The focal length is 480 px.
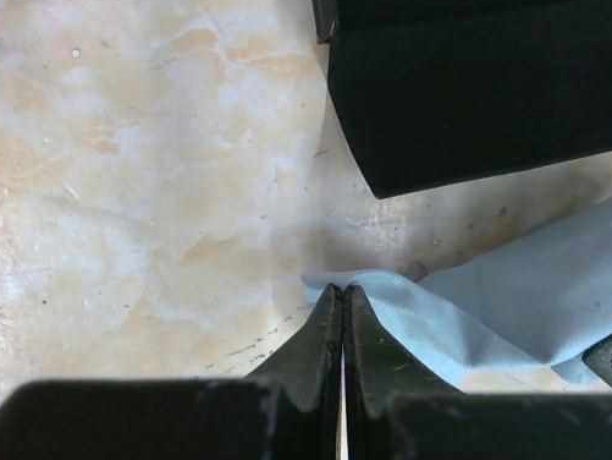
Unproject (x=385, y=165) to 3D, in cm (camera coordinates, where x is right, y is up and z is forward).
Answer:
(2.5, 2.0, 15.1)

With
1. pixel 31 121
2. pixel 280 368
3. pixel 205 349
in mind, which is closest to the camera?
pixel 280 368

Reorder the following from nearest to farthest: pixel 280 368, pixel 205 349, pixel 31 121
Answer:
pixel 280 368
pixel 31 121
pixel 205 349

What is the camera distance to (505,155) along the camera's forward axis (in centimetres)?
15.2

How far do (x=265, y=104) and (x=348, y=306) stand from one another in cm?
8.0

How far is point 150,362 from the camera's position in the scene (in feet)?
0.579

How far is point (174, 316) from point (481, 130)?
12.7 centimetres

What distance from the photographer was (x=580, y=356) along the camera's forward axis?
0.459ft

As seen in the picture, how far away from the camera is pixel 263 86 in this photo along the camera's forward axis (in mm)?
165

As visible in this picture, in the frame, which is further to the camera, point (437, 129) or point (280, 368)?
point (437, 129)

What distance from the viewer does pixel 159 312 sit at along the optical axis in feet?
0.570

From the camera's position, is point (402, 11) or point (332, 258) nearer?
point (402, 11)

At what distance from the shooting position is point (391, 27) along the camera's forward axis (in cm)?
15.8

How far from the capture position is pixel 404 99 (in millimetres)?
168

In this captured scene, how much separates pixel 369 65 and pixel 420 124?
0.088 ft

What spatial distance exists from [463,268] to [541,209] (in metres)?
0.049

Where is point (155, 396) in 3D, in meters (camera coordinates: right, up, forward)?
(-0.011, -0.012, 0.034)

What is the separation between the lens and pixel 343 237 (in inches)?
7.15

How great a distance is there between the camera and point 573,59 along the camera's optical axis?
0.584ft

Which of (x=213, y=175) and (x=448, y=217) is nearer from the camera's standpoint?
(x=213, y=175)

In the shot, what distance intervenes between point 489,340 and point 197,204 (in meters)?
0.107

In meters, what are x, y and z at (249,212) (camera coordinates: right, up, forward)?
(-0.020, 0.006, 0.173)
